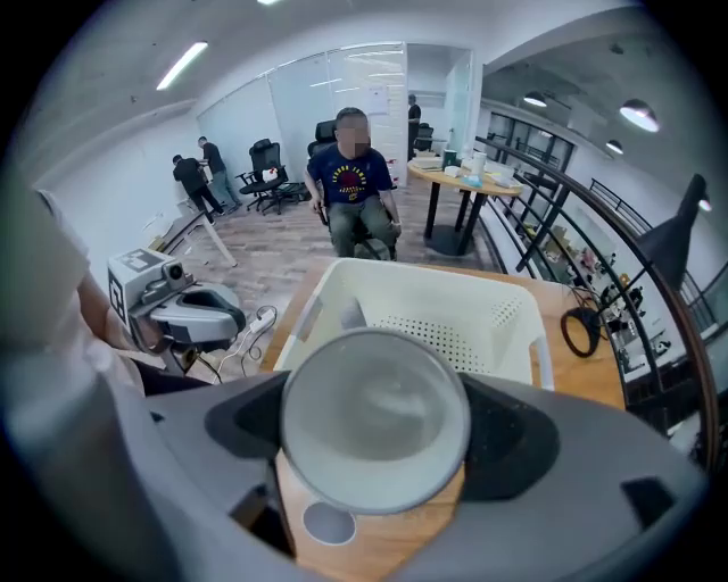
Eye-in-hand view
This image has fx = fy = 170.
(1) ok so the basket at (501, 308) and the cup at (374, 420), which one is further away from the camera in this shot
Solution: The basket is the more distant one.
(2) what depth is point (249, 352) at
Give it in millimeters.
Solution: Somewhere near 1112 millimeters.
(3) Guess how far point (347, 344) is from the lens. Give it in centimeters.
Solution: Roughly 9.3 centimeters.
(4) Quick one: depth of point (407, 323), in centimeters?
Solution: Around 36.4 centimeters.
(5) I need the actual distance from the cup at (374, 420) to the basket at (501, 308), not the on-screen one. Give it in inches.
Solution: Just about 12.1 inches.
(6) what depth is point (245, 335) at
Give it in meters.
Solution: Point (245, 335) sits about 1.197 meters away.
